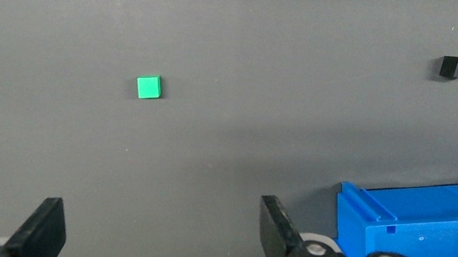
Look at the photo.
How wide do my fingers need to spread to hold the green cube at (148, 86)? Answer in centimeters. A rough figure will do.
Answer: 4 cm
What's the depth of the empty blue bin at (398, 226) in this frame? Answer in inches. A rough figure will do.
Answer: 19 in
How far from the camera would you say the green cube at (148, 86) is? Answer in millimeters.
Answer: 577 mm
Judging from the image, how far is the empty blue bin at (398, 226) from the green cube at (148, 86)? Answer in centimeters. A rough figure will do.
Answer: 44 cm
